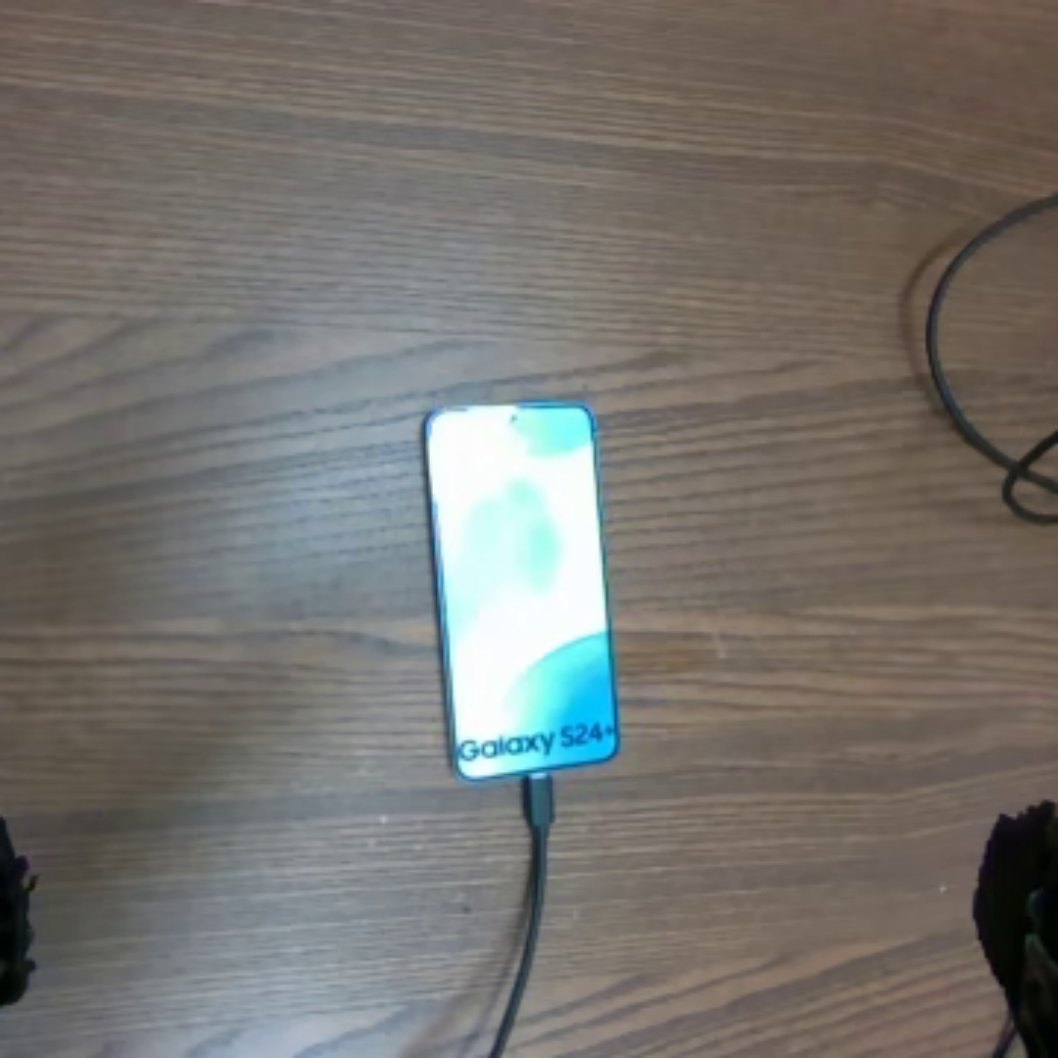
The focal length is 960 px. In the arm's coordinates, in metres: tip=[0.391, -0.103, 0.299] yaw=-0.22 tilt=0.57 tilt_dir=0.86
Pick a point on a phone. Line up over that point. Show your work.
Phone: at (527, 650)
Spot straight below the gripper: (261, 642)
Gap right in the image: about 0.111 m
Gap up in the image: about -0.005 m
Image right, in the arm's axes = (cos(yaw), sin(yaw)) = (cos(-0.22), sin(-0.22)) = (0.976, -0.218)
Image up, in the arm's axes = (-sin(yaw), cos(yaw)) = (0.218, 0.976)
Move = gap right * image right + gap up * image up = 0.111 * (0.976, -0.218) + (-0.005) * (0.218, 0.976) = (0.107, -0.029) m
Target = tip + move = (0.391, -0.103) + (0.107, -0.029) = (0.498, -0.132) m
Length of the move = sqrt(0.107^2 + (-0.029)^2) = 0.111 m
Lined up already (within 0.02 m)? 0.111 >= 0.02, so no
